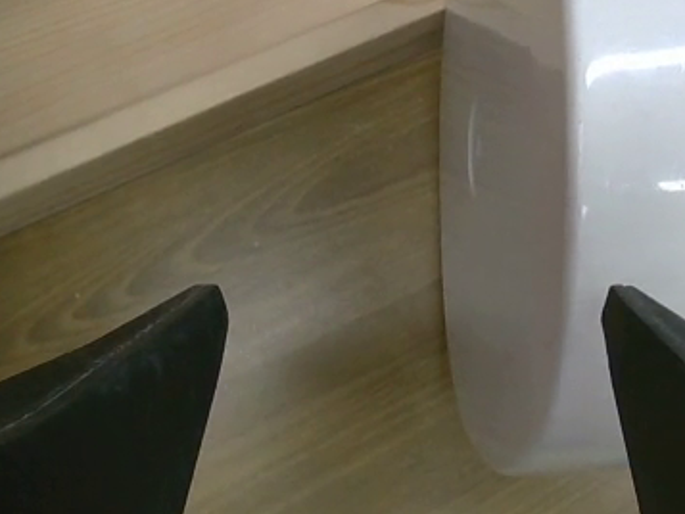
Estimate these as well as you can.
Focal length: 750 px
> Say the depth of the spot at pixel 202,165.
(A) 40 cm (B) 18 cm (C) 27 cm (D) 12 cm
A
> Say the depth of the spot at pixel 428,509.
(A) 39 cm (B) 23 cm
A
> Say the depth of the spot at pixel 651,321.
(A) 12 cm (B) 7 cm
A
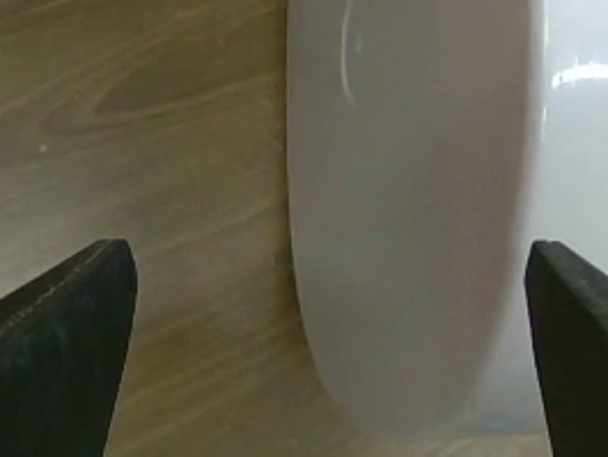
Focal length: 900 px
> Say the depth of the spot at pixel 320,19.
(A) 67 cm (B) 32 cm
B
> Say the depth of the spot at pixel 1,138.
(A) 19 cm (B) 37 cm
B
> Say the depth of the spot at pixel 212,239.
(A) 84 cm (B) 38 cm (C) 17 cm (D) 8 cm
B
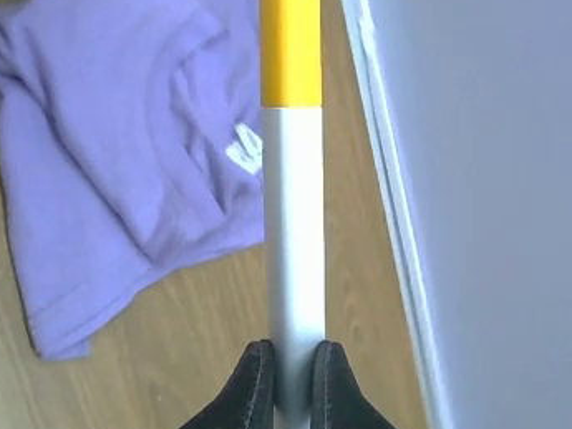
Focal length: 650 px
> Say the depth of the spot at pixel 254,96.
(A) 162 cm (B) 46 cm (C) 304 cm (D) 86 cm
B
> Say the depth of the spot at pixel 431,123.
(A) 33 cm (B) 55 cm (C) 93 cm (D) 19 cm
B
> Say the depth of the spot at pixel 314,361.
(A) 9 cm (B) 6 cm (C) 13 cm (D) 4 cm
C
